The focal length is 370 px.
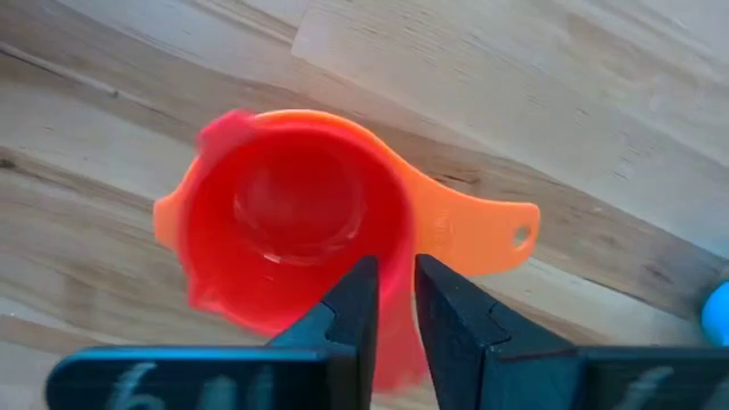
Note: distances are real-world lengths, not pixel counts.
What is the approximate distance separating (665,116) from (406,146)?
0.136 metres

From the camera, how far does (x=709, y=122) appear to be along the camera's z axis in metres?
0.190

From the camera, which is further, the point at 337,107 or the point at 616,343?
the point at 616,343

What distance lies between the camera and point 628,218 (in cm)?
20.4

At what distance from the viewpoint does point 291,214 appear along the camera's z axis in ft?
0.537

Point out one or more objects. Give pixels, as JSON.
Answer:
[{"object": "red handle", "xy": [394, 341]}]

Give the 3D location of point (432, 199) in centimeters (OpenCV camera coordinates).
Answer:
(2.3, -0.3, 13.0)

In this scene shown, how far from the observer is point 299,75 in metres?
0.166

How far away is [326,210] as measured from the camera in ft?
0.544

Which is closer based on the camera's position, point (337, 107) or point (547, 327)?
point (337, 107)

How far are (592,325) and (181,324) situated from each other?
241 mm

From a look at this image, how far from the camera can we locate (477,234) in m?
0.137

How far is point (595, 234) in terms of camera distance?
0.205 metres

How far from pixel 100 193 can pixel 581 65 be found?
238 mm

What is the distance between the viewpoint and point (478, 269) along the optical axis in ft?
0.463

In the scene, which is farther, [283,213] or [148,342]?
[148,342]

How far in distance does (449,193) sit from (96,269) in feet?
0.588

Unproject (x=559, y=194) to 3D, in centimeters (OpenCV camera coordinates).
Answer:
(10.3, -0.8, 19.6)
